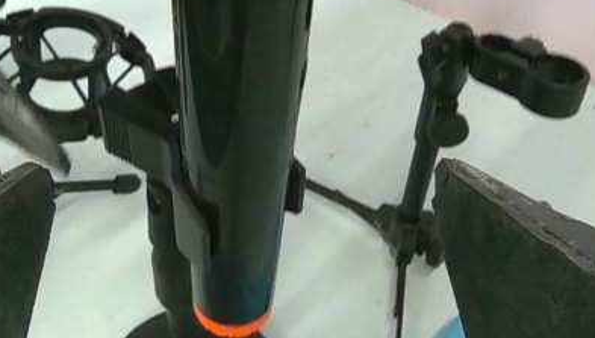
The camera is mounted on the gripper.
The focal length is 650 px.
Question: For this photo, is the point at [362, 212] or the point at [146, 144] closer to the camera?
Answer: Of the point at [362, 212] and the point at [146, 144], the camera is closer to the point at [146, 144].

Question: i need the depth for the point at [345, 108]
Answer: The range from the camera to the point at [345, 108] is 58.8 cm.

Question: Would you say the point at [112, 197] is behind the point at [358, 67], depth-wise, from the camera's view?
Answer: No

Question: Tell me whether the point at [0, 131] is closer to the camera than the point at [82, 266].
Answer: Yes

